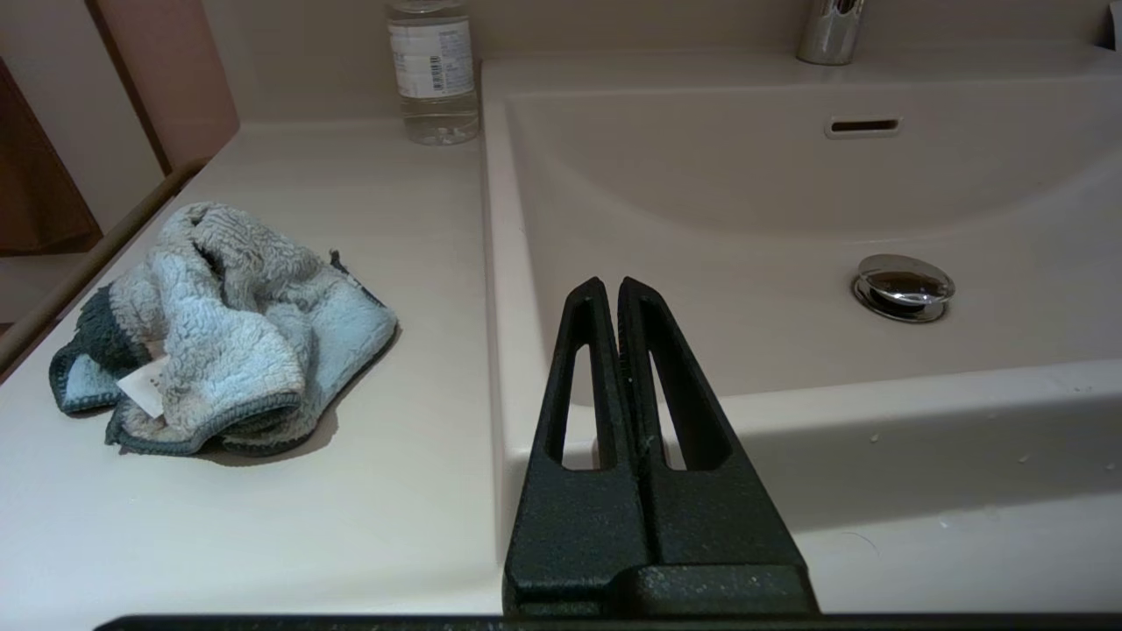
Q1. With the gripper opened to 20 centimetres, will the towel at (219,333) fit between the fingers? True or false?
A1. True.

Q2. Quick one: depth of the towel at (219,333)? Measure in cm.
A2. 20.9 centimetres.

